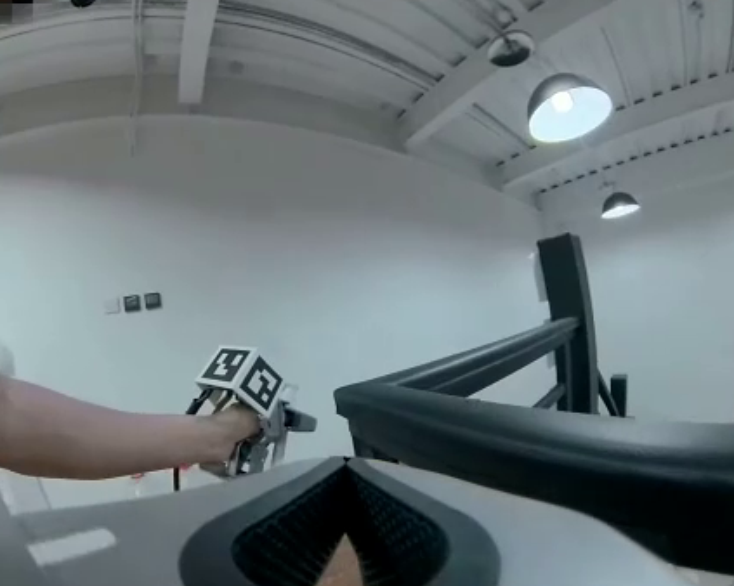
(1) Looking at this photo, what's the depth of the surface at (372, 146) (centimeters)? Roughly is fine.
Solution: 227cm
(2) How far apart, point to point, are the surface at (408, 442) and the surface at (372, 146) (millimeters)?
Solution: 2519mm
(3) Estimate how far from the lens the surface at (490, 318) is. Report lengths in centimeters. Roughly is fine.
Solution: 296cm
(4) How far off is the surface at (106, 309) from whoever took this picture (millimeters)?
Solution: 1076mm
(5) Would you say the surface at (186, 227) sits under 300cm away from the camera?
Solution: yes
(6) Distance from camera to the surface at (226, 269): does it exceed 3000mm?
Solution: no
